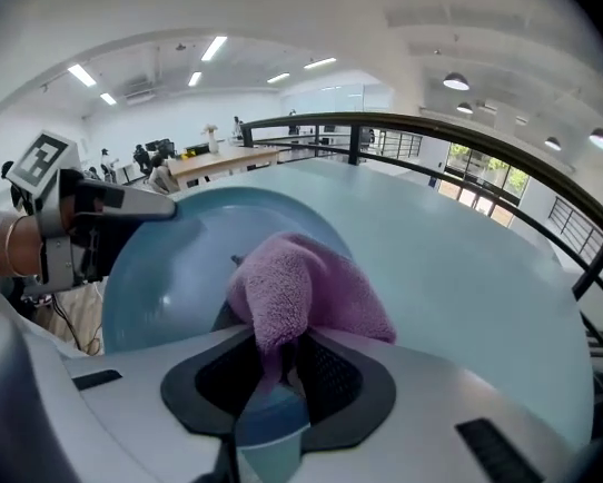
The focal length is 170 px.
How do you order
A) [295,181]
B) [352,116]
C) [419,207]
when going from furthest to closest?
[352,116] > [295,181] > [419,207]

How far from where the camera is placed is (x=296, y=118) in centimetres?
112.7

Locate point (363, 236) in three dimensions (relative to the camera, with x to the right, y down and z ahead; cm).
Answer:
(11.9, -0.9, 31.7)

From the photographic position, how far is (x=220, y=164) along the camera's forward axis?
0.984 metres

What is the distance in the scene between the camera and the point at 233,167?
1.051m

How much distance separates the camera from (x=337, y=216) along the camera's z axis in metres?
0.373

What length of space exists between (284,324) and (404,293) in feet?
0.675

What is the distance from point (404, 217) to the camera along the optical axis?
37.9 cm

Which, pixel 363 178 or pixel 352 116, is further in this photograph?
pixel 352 116

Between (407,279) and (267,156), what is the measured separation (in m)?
1.246

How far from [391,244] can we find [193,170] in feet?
3.701

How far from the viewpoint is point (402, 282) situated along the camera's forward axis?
232 millimetres

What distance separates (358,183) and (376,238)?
319 mm

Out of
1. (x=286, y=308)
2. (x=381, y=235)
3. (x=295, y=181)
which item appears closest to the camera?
(x=286, y=308)

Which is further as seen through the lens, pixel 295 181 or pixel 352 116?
pixel 352 116

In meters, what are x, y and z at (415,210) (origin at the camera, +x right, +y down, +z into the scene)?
(0.308, -0.081, 0.411)

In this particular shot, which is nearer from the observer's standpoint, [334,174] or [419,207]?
[419,207]

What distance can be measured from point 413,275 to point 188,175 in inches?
46.96

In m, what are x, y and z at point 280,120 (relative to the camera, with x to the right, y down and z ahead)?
(-0.154, -1.050, 1.263)

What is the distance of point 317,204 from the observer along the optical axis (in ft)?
1.367

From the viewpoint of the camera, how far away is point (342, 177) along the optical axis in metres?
0.603

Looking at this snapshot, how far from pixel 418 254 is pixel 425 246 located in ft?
0.119

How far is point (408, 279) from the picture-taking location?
0.772ft
